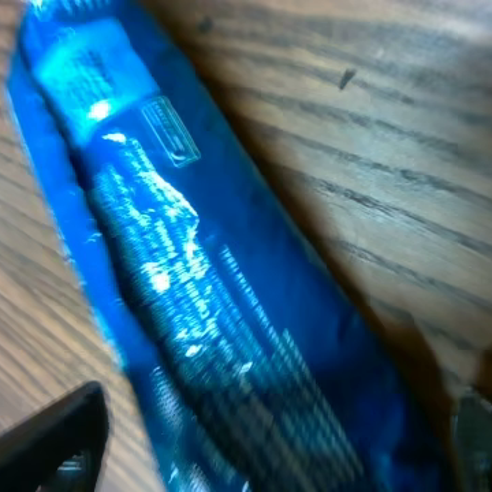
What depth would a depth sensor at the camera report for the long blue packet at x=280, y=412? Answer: In camera coordinates, the long blue packet at x=280, y=412 has a depth of 0.085 metres.
